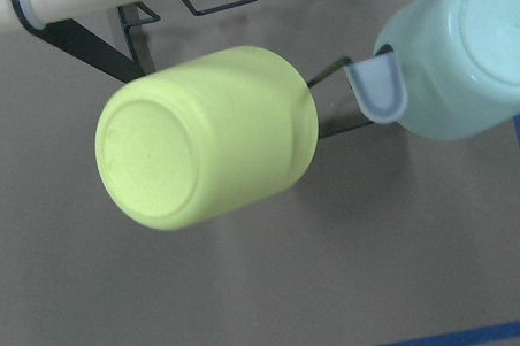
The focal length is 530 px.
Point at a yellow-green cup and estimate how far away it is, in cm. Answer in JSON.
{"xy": [204, 137], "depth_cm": 19.7}
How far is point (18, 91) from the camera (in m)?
0.369
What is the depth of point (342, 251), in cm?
36.1
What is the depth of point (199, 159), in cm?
19.7
